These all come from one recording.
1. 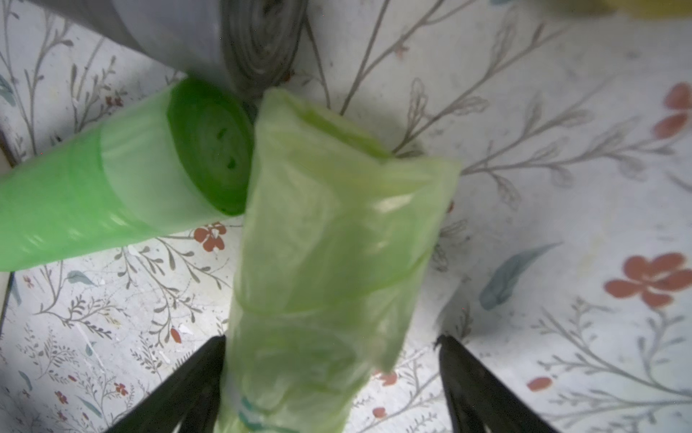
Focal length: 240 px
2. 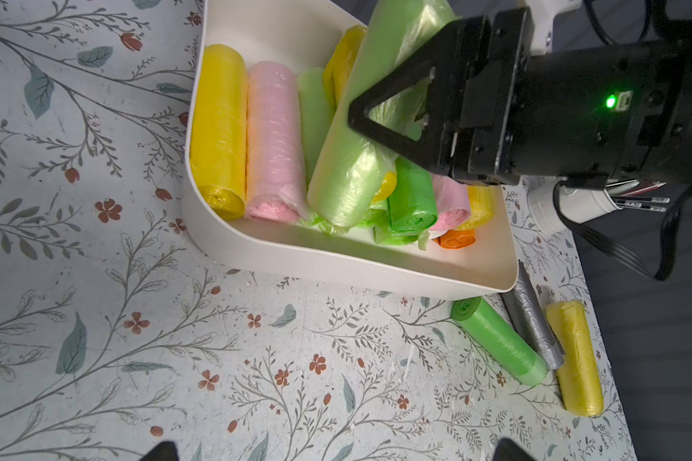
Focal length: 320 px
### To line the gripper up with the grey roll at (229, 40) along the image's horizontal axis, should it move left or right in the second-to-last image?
left

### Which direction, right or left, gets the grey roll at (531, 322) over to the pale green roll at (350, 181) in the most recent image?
left

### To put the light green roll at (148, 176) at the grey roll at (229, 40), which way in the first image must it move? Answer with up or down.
up

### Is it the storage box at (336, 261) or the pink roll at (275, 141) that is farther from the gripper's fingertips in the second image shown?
the pink roll

